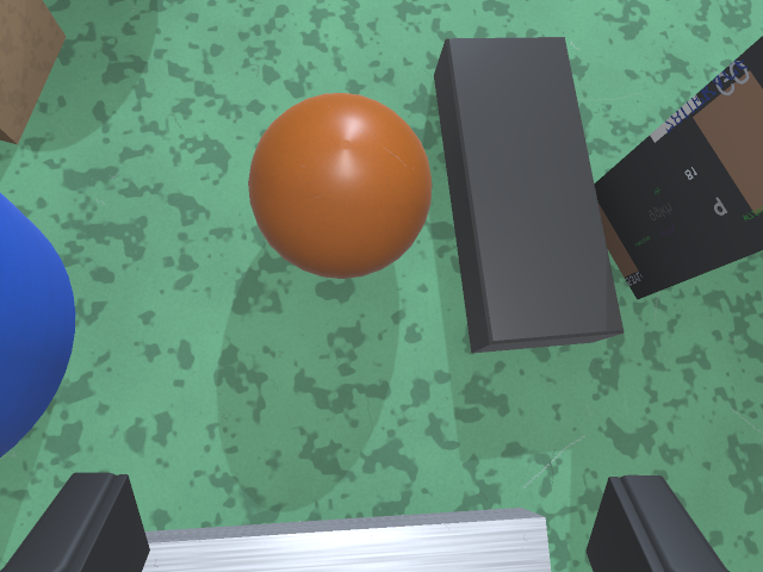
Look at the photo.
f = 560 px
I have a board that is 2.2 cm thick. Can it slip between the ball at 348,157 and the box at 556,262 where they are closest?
Nope.

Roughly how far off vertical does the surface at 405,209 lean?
~39°.

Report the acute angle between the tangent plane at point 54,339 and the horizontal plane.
~85°.

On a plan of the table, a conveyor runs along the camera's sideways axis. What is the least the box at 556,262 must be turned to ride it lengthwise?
~84°.

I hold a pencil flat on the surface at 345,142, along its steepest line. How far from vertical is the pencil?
~87°.

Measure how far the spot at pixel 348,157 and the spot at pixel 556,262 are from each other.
~6.5 cm.

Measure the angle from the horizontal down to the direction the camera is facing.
~75°.

